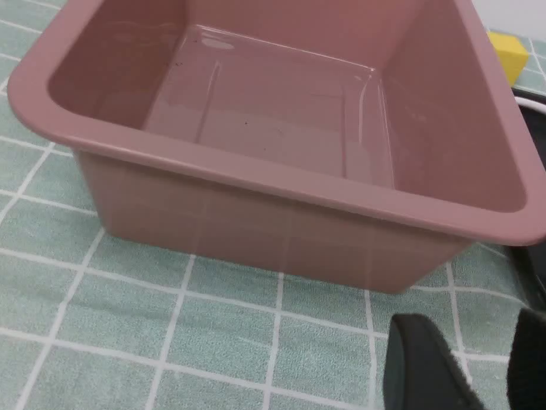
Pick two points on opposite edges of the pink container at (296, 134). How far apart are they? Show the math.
True size ≈ 21.2 cm
Opposite edges: (68, 146), (533, 146)
Size in the image = 533 - 68 = 465 px
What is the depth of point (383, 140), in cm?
41.0
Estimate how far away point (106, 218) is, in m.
0.27
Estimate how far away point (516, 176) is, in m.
0.25
